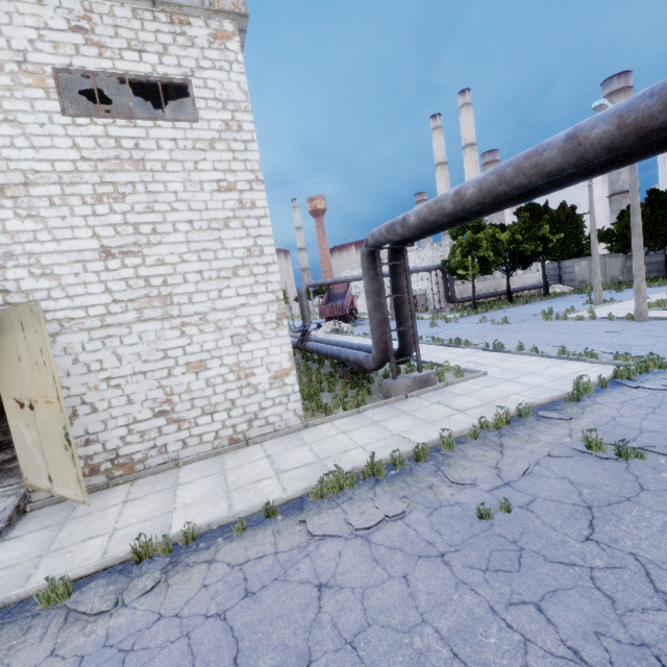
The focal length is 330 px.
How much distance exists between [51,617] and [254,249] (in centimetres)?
782

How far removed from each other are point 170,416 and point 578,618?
8444 millimetres

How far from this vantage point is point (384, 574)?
13.7 feet

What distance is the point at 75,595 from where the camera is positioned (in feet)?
14.6

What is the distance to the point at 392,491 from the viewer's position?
587 cm

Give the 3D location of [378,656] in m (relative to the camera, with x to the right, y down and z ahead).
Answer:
(0.44, 3.15, 3.26)

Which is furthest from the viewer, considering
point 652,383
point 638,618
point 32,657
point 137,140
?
point 652,383

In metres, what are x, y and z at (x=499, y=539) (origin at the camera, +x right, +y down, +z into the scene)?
(2.22, 2.75, 4.45)

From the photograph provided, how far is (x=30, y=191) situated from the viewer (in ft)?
24.0

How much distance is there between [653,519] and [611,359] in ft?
29.3

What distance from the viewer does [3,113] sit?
709 centimetres

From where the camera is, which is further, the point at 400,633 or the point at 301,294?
the point at 301,294

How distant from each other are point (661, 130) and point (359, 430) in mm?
7547

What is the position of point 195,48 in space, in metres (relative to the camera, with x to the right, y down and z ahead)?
(-3.48, -7.18, 8.40)

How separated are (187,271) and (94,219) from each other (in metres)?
2.25

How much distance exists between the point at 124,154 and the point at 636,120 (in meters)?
9.59

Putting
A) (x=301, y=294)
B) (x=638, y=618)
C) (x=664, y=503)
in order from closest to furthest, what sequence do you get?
(x=638, y=618)
(x=664, y=503)
(x=301, y=294)

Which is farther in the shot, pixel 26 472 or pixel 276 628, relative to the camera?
pixel 26 472

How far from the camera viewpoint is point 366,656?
10.7 ft

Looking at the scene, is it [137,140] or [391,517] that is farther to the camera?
[137,140]

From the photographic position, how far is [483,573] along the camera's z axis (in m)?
3.97

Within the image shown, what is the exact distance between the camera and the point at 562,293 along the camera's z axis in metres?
36.4

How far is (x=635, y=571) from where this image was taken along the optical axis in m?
3.71
